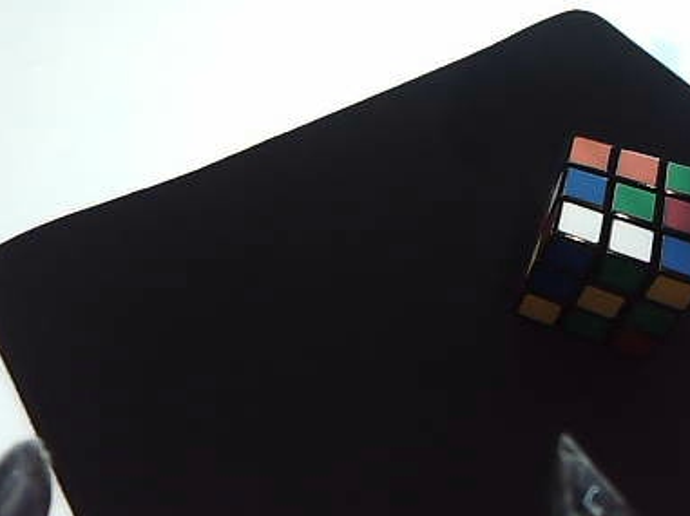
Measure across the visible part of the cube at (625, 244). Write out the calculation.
True size ≈ 7.8 cm
Edges: (594, 340), (655, 156)
Apparent size = √((655 - 594)² + (340 - 156)²) = 194 px
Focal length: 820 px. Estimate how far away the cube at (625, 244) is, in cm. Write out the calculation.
Distance = focal length × true size / apparent size = 820 × 7.8 / 194 = 33.0 cm
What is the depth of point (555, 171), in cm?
40.3
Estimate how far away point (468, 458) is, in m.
0.302
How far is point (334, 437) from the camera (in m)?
0.302
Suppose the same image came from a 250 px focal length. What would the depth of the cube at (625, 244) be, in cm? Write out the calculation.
Distance = focal length × true size / apparent size = 250 × 7.8 / 194 = 10.1 cm
